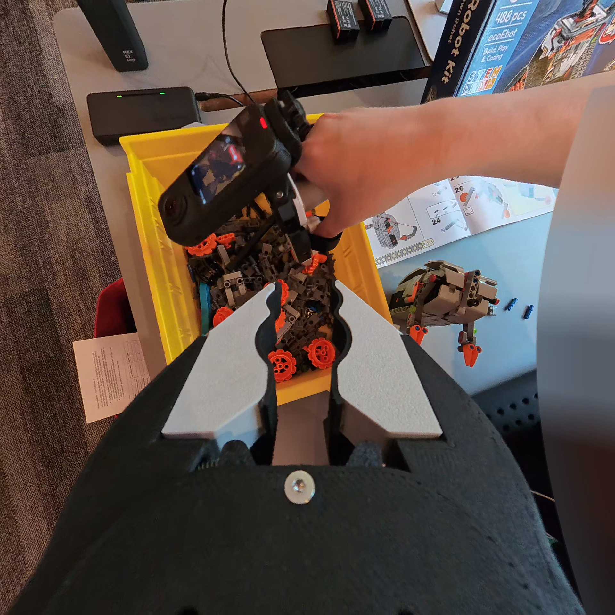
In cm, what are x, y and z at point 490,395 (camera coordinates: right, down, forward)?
(26.0, 12.5, 36.7)

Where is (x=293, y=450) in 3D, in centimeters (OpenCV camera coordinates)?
(-1.8, 18.4, 33.2)

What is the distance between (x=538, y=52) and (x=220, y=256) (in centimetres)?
47.1

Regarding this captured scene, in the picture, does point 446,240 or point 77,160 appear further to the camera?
point 77,160

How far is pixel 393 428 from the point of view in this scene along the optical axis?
6.4 centimetres

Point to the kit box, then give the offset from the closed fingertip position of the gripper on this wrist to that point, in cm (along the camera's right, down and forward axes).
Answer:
(532, 43), offset (26.9, -30.0, 15.5)

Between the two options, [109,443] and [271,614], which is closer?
[271,614]

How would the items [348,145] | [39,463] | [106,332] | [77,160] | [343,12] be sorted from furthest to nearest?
[77,160] > [39,463] > [106,332] > [343,12] > [348,145]

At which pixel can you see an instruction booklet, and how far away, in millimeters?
(449,209), 381 millimeters

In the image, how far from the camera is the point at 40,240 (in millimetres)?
955

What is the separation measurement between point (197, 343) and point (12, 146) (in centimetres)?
152.4

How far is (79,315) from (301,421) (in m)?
1.035

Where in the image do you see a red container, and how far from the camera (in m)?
(113, 309), 0.787 m

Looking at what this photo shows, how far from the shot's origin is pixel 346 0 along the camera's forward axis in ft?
1.367

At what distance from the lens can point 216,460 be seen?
65 millimetres

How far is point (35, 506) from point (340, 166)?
1.384 m

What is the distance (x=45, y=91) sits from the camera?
1015 millimetres

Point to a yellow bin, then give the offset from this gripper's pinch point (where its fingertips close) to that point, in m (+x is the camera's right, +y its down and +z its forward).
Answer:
[156, 253], offset (-0.146, -0.038, 0.097)

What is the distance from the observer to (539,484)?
344 millimetres

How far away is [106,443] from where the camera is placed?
0.062 m

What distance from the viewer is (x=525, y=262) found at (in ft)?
1.360
